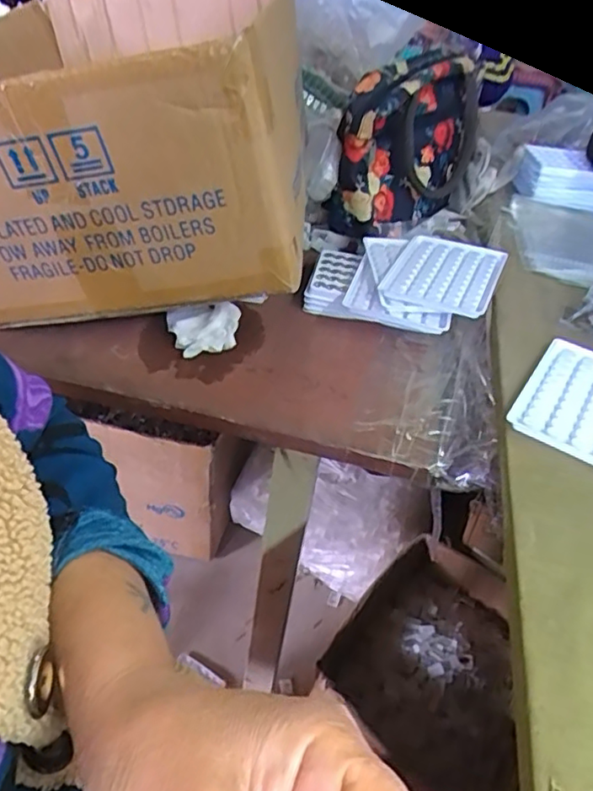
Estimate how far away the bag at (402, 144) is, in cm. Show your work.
Opposite edges: (409, 57), (409, 223)
True span ~ 18.2 cm
Span in the image = 223 - 57 = 166 px
Focal length ~ 600 px
Distance from the camera = focal length * true span / span in the image = 600 * 18.2 / 166 = 65.8 cm
